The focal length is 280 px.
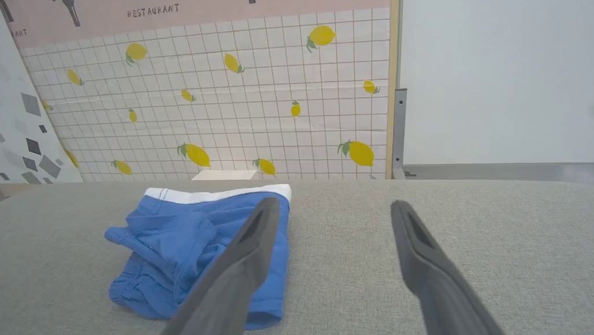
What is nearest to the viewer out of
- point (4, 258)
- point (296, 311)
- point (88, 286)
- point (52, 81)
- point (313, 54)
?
point (296, 311)

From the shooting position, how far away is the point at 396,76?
2.698ft

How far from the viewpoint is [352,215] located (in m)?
0.338

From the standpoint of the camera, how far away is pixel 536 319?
18.7cm

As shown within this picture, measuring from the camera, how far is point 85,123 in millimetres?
1120

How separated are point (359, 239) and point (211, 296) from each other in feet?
0.812

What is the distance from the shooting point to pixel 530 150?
0.920m

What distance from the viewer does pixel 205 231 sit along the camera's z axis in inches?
9.81

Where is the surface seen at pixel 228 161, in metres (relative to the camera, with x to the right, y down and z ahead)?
(-0.243, -0.020, 1.051)

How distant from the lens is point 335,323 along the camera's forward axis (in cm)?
21.1

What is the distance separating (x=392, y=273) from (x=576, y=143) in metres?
1.085

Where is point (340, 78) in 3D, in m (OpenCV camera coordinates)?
(0.128, -0.258, 0.833)

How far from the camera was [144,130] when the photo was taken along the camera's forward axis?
1073mm

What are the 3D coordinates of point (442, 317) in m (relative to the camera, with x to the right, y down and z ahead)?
(0.034, 0.035, 0.063)

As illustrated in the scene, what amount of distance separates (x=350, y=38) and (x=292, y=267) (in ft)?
2.287

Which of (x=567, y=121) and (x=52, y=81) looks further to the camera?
(x=52, y=81)

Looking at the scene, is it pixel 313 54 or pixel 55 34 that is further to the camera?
pixel 55 34

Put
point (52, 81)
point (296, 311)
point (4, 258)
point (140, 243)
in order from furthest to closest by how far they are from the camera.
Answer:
point (52, 81) > point (4, 258) > point (140, 243) > point (296, 311)

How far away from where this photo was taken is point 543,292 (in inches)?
8.12

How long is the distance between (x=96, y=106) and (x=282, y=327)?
1.156m

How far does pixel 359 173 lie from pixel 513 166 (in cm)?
57.5

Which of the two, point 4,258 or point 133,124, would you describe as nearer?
point 4,258

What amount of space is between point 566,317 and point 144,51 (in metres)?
1.117
